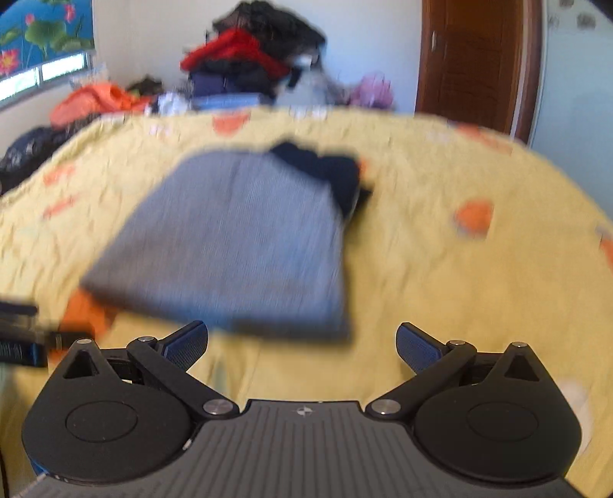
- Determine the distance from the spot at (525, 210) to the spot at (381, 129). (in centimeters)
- 32.3 cm
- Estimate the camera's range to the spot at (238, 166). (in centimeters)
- 26.7 cm
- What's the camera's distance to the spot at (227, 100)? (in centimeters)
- 79.2 cm
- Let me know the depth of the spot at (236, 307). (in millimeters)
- 161 mm
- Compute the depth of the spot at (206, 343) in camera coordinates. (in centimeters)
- 12.2 cm
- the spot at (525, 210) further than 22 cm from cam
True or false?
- true
